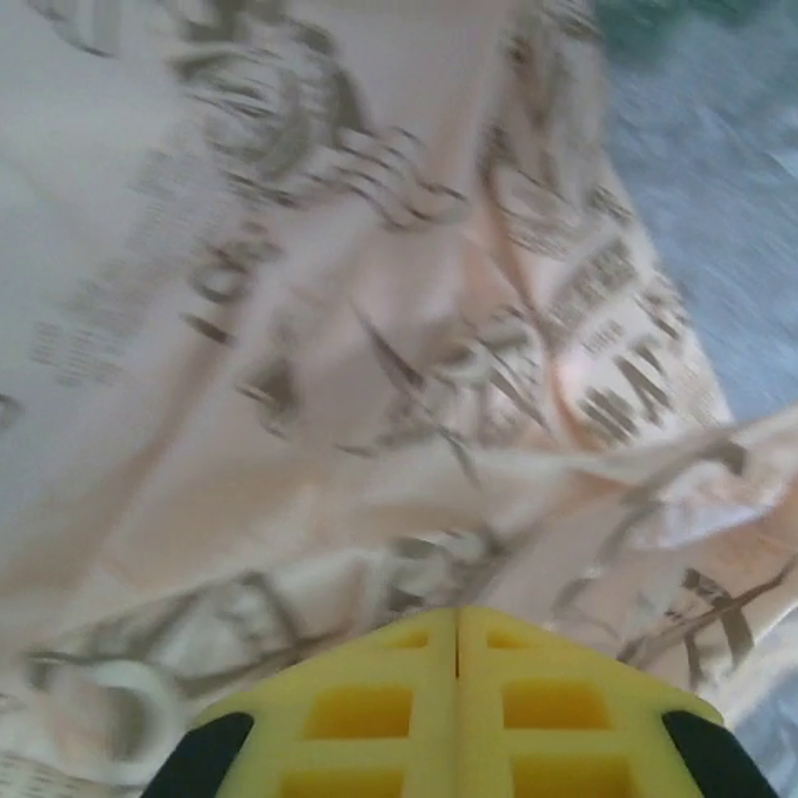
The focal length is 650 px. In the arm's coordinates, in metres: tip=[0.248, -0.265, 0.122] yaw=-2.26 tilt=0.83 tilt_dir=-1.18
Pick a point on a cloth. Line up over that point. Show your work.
Cloth: pixel (344, 320)
Spot straight below the gripper: (278, 610)
Offset right in the picture ≈ 0.014 m
Offset up in the picture ≈ 0.090 m
Picture right, in the arm's axes = (cos(yaw), sin(yaw)) = (cos(-2.26), sin(-2.26)) = (-0.636, -0.772)
Picture up, in the arm's axes = (-sin(yaw), cos(yaw)) = (0.772, -0.636)
Move = offset right × picture right + offset up × picture up = 0.014 × (-0.636, -0.772) + 0.090 × (0.772, -0.636) = (0.061, -0.068) m
Target = tip + move = (0.248, -0.265) + (0.061, -0.068) = (0.309, -0.333) m
Distance to move = √(0.061² + (-0.068)²) = 0.091 m
Already lined up (within 0.02 m)? 0.091 ≥ 0.02, so no
